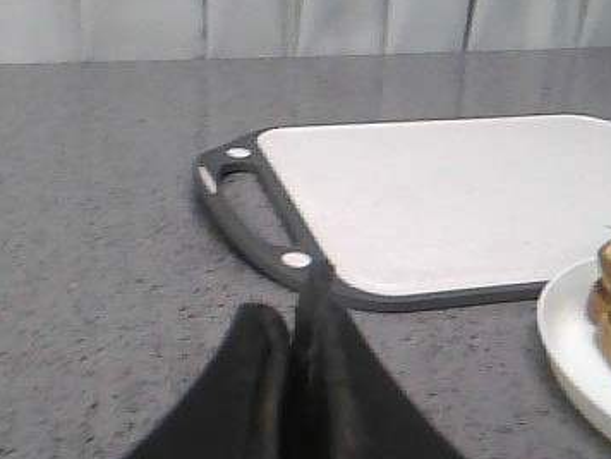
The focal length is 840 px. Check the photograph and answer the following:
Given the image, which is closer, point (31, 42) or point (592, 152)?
point (592, 152)

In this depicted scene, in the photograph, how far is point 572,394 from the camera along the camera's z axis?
1.193 ft

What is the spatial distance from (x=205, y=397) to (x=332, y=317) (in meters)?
0.03

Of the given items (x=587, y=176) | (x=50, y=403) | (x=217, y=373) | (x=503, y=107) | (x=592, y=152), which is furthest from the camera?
(x=503, y=107)

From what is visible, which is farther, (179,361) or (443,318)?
(443,318)

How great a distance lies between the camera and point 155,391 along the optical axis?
0.37 meters

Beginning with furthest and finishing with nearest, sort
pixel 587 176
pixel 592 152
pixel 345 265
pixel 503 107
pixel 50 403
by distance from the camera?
pixel 503 107
pixel 592 152
pixel 587 176
pixel 345 265
pixel 50 403

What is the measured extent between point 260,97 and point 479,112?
19.0 centimetres

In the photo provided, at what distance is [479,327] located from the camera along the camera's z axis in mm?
428

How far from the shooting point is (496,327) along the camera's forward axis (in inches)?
16.86

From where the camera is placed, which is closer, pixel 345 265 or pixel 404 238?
pixel 345 265

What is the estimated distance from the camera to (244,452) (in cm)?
8.1

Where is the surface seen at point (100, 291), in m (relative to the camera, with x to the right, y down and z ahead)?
(-0.105, 0.031, 0.434)

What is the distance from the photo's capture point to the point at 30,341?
39.4 cm

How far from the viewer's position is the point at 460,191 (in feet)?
1.85

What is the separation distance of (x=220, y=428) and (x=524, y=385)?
323 millimetres

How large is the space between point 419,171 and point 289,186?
0.10m

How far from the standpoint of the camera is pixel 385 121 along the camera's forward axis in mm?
689

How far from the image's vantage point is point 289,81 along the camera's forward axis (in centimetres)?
77.0

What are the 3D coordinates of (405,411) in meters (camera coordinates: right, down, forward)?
(0.011, 0.019, 0.092)

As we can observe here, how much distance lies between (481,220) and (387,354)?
0.16 meters

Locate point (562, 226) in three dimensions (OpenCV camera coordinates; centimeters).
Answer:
(15.9, -0.2, 52.3)

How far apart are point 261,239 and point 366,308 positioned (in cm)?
7.7
